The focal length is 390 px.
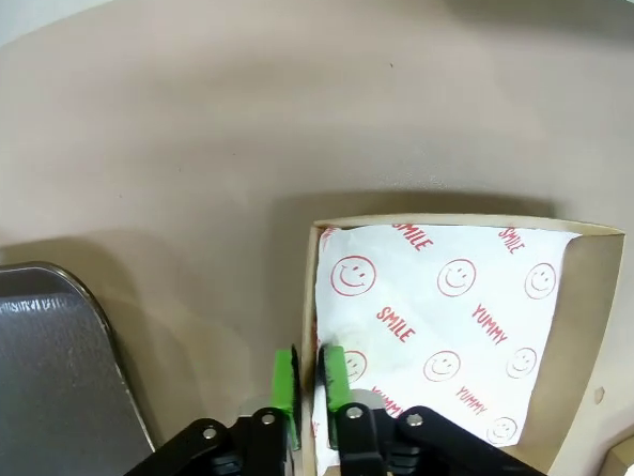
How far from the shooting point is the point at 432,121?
14.9 cm

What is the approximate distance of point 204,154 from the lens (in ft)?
0.479

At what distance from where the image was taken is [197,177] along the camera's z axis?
147 millimetres

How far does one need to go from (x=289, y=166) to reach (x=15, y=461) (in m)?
0.261

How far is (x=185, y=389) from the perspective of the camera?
0.548ft

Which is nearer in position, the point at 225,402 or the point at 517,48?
the point at 517,48

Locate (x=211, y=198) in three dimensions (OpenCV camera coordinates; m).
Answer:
(-0.042, -0.016, 0.150)

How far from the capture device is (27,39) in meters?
0.127

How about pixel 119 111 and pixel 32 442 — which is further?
pixel 32 442

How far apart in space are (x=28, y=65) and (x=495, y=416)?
287 mm

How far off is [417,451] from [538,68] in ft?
0.539

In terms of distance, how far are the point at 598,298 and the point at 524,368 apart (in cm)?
5.2

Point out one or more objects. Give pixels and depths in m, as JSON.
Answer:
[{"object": "empty paper-lined box", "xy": [454, 326], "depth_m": 0.159}, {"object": "large dark tray", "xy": [48, 381], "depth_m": 0.159}]

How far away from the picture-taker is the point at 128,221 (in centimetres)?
14.9

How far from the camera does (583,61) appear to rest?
0.481 ft

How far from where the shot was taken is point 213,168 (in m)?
0.147

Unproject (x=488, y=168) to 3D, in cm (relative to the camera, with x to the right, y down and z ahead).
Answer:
(7.4, -3.0, 15.5)
